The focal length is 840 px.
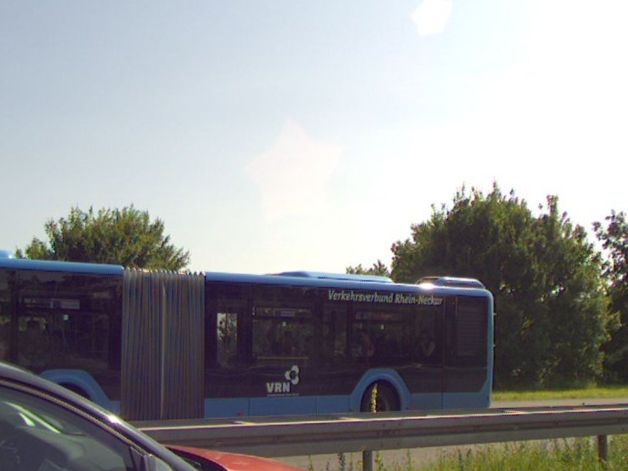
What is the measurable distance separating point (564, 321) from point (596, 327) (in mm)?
1632

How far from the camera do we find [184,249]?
43694 mm

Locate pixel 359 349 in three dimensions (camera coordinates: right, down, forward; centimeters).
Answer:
(96, 248, 1904)

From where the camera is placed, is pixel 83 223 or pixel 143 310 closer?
pixel 143 310

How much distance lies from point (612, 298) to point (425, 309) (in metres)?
38.1

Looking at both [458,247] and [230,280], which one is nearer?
[230,280]

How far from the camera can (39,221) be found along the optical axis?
38404mm

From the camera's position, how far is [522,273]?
43.9m

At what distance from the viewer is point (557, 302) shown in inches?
1715

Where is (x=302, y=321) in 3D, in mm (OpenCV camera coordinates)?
(-303, 1802, 18197)

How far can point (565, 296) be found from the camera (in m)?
43.0

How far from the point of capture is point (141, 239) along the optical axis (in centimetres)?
3918

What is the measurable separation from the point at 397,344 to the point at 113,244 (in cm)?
2314

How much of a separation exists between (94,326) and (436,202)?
109 feet

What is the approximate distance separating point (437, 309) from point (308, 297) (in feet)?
19.3

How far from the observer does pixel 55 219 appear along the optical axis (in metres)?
38.2

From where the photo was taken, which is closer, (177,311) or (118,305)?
(177,311)

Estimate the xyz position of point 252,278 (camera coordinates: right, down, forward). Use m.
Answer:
(-1.13, 0.76, 15.18)

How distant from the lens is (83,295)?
1520 cm

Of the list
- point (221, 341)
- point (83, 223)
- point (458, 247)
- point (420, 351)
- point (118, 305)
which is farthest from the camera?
point (458, 247)

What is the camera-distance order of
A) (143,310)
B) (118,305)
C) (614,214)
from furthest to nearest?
(614,214) > (118,305) > (143,310)

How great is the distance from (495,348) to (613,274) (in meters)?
39.7

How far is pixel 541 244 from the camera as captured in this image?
149 ft
